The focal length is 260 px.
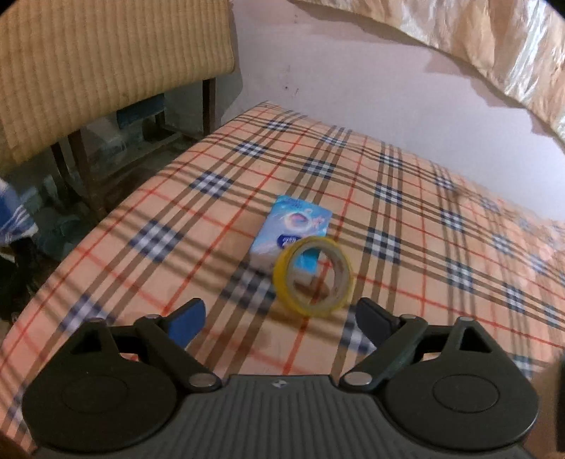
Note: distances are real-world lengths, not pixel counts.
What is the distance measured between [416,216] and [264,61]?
2.674 ft

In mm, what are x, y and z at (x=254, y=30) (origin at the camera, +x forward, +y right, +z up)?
(700, -100, 745)

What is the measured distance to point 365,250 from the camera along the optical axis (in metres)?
0.25

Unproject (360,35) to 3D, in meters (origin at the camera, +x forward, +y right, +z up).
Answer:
(0.605, 0.241, 0.641)

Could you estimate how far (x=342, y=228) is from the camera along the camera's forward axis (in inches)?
10.42

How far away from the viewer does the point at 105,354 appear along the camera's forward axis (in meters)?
0.06

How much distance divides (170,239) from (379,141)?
38.6cm

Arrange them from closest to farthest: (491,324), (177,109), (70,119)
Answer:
(491,324) < (70,119) < (177,109)

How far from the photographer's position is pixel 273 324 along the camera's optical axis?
0.19 metres

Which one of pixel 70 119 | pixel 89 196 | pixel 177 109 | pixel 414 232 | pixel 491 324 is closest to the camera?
pixel 491 324

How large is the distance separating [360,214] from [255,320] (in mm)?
166

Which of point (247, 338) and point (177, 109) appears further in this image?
point (177, 109)

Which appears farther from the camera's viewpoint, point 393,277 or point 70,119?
point 70,119

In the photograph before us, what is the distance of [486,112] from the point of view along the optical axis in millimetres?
581

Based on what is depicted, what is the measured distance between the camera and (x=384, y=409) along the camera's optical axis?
0.161 feet

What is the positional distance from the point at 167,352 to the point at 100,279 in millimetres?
162

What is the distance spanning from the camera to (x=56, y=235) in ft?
2.06

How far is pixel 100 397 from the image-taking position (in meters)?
0.04

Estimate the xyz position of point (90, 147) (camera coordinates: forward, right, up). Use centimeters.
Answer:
(89.5, -86.0, 42.9)

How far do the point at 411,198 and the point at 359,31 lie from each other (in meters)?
0.66

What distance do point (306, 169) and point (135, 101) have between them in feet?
1.54

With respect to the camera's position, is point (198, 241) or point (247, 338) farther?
point (198, 241)

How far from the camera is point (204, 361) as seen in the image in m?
0.16
